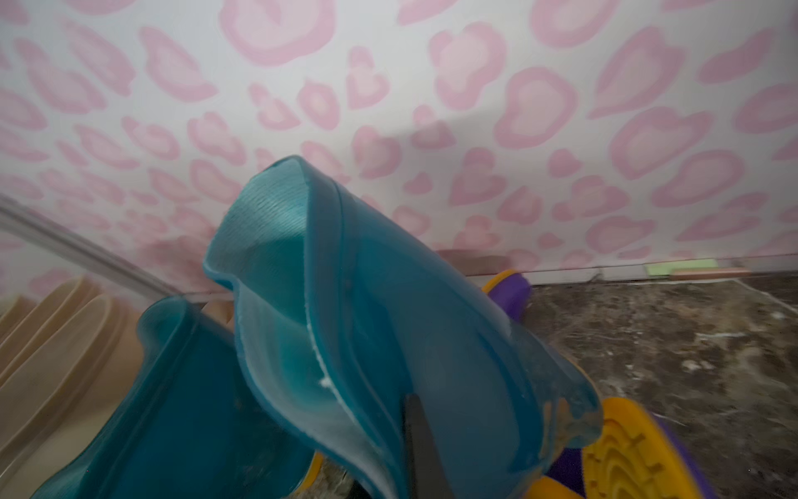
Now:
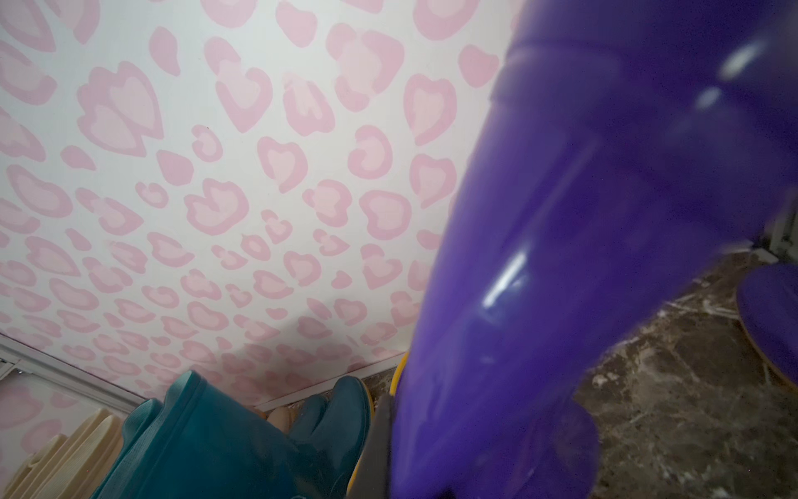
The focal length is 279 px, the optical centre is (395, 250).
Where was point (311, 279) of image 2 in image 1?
[380, 172]
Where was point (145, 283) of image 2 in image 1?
[128, 113]
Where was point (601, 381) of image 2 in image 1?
[693, 366]
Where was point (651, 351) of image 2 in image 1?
[757, 351]
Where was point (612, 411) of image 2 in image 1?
[701, 399]
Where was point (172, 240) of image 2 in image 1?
[184, 53]
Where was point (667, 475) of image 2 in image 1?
[754, 472]
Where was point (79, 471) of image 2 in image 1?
[74, 367]
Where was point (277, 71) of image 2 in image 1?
out of view
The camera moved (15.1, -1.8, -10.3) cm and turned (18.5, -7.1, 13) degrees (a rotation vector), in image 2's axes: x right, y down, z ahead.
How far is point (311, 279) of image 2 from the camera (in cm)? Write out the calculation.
Same point in image 1: (380, 172)
Lens distortion: small
With the camera's turn undone = (380, 172) rotated by (-18.5, 7.1, -13) degrees = (408, 265)
Parallax in x = 408 - 311 = 97 px
Pixels from centre = 408 - 395 = 13 px
Depth = (focal length · move right - pixels from centre · move ahead) / parallax = (279 · 15.1 - 13 · (-10.3)) / 97 = (4212.9 - (-133.9)) / 97 = 4346.8 / 97 = 44.8 cm
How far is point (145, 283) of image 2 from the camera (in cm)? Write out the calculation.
Same point in image 1: (128, 113)
Lens distortion: small, but non-square pixels can throw off triangulation
Depth ≈ 46.4 cm
